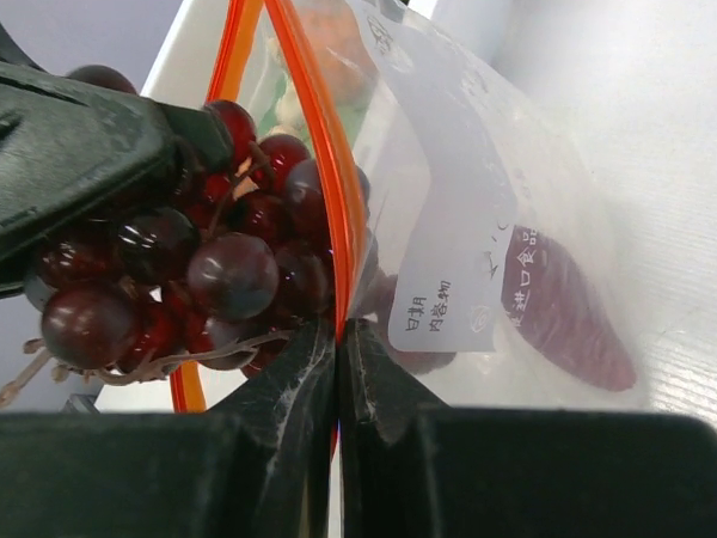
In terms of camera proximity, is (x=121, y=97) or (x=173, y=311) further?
(x=173, y=311)

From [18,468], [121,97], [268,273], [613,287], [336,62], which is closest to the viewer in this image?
[18,468]

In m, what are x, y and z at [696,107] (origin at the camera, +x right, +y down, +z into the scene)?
(0.228, -0.109, 0.350)

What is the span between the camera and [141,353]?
134 mm

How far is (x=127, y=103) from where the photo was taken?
0.371 ft

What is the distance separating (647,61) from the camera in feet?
1.24

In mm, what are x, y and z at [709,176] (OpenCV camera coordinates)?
(225, -59, 332)

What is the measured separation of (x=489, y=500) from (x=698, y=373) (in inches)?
13.17

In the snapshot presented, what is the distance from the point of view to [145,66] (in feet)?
2.04

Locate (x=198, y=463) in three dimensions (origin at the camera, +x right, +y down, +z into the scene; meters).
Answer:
(-0.011, 0.014, 0.035)

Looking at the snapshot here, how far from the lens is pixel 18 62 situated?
168 millimetres

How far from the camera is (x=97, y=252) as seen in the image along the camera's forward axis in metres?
0.13

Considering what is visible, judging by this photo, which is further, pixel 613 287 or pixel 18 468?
pixel 613 287

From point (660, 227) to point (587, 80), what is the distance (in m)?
0.14

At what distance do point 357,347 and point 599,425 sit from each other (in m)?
0.09

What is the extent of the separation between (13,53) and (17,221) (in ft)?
0.30

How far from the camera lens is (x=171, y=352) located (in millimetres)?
138

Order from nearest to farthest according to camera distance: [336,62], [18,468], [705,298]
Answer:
[18,468]
[336,62]
[705,298]

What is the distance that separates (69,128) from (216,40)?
480 millimetres

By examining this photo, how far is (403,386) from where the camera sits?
9.5cm

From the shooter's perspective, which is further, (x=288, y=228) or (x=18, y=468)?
(x=288, y=228)

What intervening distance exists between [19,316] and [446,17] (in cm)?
58.3

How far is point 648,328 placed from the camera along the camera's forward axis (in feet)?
1.06
